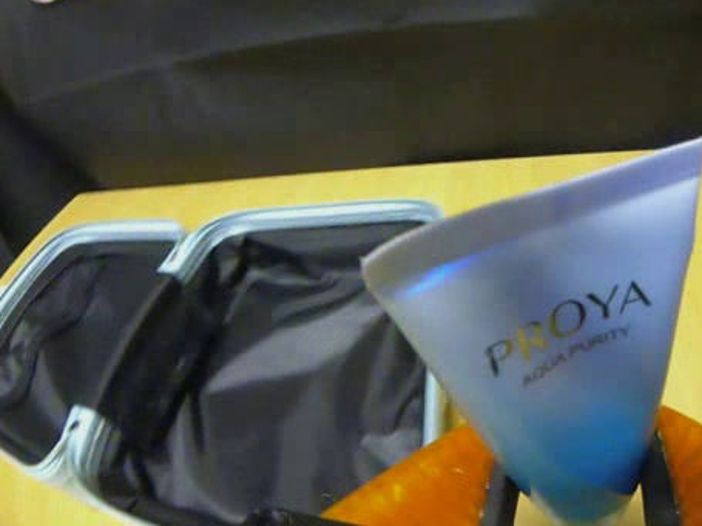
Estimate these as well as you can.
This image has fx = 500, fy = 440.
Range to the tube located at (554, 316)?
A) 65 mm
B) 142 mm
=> A) 65 mm
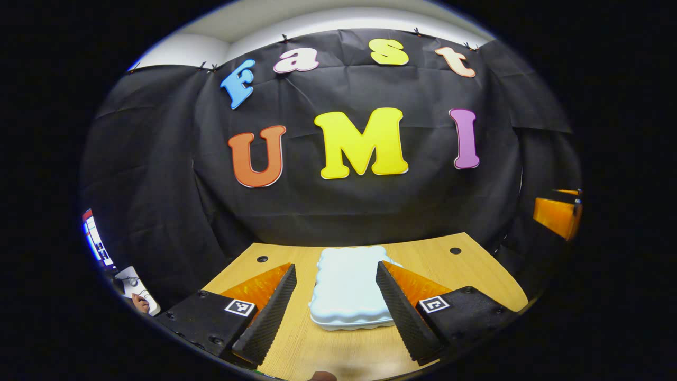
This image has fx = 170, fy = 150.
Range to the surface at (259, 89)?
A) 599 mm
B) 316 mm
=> A) 599 mm
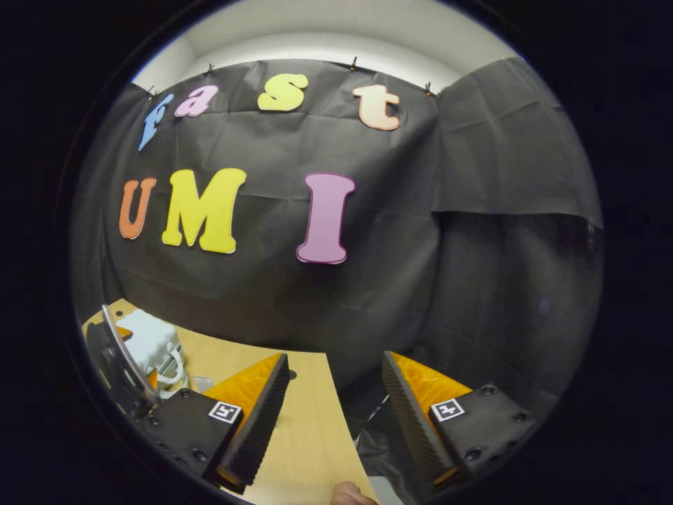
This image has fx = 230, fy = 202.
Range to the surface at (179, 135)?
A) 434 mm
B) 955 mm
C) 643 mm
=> C) 643 mm
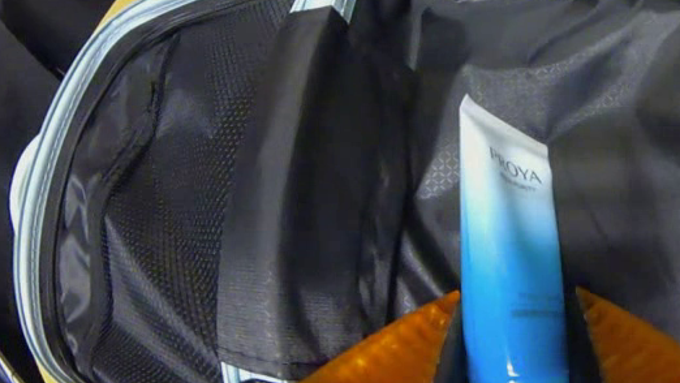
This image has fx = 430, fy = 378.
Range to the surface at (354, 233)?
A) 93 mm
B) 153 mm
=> B) 153 mm
